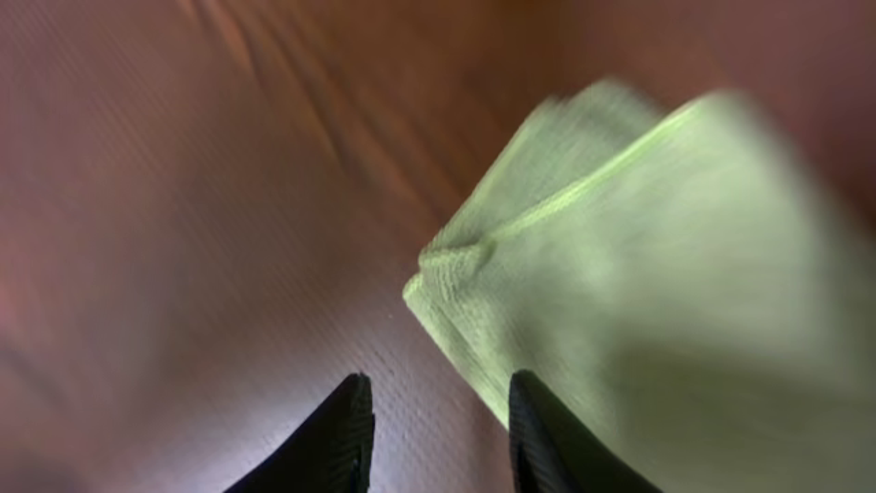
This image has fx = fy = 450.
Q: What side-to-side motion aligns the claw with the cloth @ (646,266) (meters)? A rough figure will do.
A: 0.08 meters to the right
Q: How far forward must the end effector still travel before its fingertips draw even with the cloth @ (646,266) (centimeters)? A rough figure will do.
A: 8 centimeters
